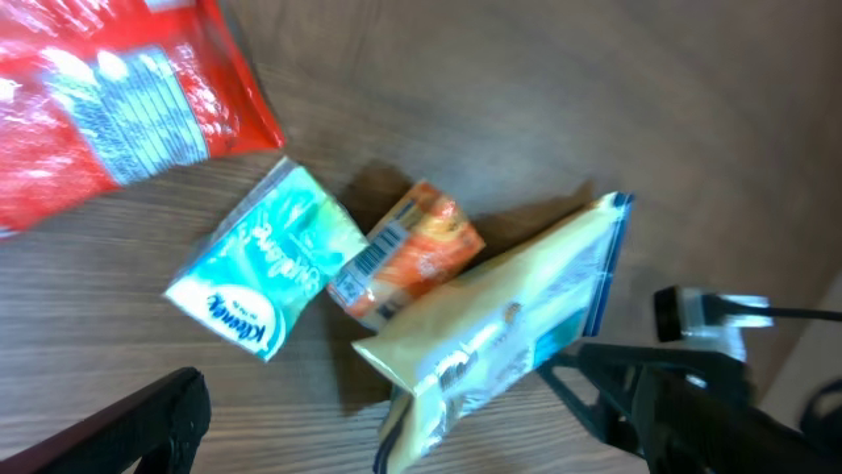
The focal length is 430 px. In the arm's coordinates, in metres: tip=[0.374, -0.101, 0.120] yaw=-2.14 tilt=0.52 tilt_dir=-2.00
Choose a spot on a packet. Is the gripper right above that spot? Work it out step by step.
Packet: pixel (287, 237)
Spot straight below the gripper: (296, 235)
Offset right in the image ≈ -0.004 m
Offset up in the image ≈ 0.000 m
Image right, in the arm's axes = (cos(yaw), sin(yaw)) = (cos(-2.14), sin(-2.14)) = (-0.539, -0.842)
Image up, in the arm's axes = (-sin(yaw), cos(yaw)) = (0.842, -0.539)
Move = offset right · image right + offset up · image up = -0.004 · (-0.539, -0.842) + 0.000 · (0.842, -0.539) = (0.002, 0.003) m
New position = tip + move = (0.374, -0.101) + (0.002, 0.003) = (0.376, -0.098) m
Distance to move = √(0.002² + 0.003²) = 0.004 m
Lined up (within 0.02 m)? 0.004 < 0.02, so yes
